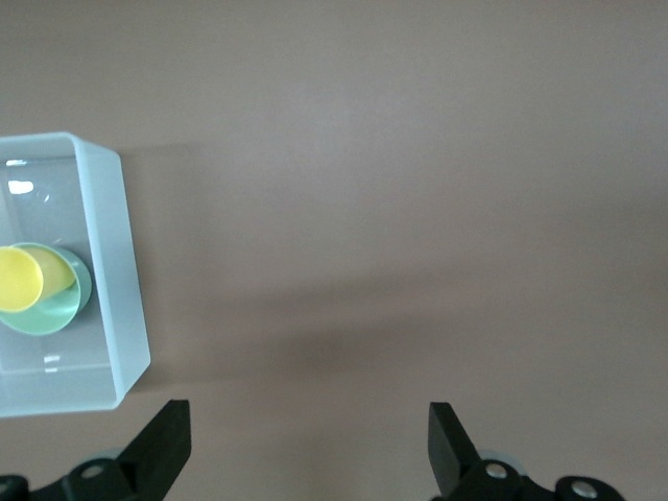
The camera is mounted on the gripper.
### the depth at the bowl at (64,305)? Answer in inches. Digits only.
21.5

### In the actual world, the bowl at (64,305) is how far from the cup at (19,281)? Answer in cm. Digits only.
8.1

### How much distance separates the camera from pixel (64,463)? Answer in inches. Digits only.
23.9

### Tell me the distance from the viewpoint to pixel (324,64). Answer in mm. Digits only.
505

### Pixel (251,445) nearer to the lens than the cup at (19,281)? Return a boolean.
False

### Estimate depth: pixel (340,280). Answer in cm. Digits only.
55.6

